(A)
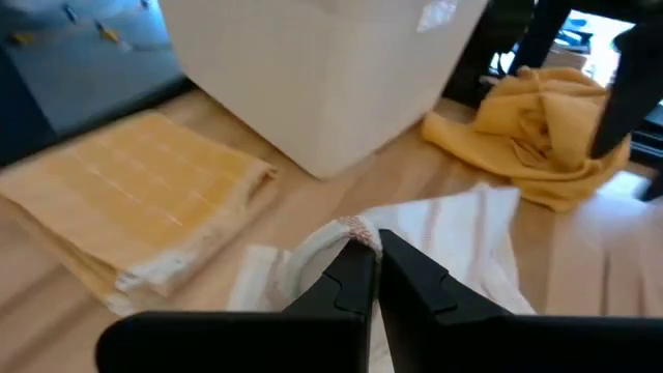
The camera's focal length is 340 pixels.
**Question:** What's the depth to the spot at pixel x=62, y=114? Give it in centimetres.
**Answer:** 43.1

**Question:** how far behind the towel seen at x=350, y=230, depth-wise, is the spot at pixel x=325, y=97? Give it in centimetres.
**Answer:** 21.6

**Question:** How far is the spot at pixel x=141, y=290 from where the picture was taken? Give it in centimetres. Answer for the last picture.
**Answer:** 27.4

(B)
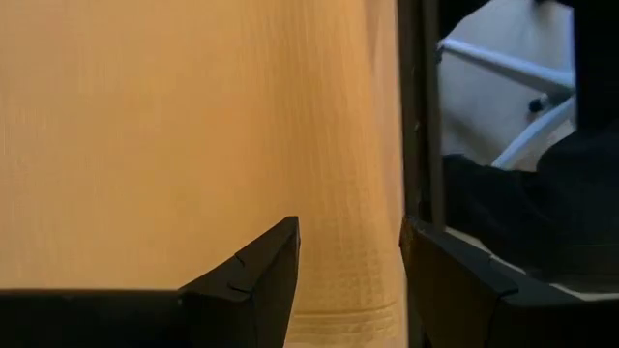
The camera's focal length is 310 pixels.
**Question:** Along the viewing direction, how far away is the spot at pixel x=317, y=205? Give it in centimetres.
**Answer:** 14.1

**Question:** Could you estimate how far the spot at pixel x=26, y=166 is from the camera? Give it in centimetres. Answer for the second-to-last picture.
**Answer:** 33.7

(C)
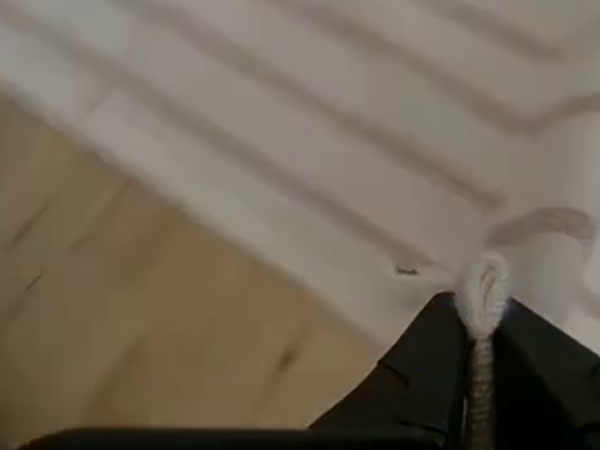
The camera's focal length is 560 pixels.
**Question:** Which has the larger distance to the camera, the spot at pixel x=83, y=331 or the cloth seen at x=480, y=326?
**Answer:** spot at pixel x=83, y=331

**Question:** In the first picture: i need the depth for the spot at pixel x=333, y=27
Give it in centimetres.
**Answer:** 25.9

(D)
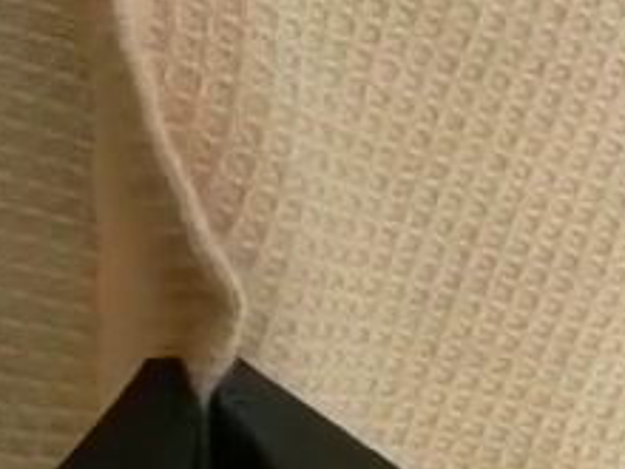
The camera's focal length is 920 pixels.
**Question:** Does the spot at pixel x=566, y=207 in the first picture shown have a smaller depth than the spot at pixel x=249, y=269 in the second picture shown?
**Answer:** No

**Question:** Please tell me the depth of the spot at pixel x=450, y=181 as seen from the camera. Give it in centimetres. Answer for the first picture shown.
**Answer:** 42.6

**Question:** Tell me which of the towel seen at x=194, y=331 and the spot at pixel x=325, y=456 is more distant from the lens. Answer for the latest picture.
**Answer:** towel seen at x=194, y=331

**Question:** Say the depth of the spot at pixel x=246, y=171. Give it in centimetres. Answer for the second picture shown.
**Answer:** 14.3

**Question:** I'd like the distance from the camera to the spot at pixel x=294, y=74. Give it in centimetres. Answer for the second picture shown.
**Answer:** 14.2

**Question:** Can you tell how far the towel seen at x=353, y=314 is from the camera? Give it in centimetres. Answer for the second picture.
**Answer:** 14.0

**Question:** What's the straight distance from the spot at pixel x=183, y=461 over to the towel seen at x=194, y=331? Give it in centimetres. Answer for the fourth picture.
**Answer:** 3.9

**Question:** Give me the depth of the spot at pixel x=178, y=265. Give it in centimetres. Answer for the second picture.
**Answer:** 14.2

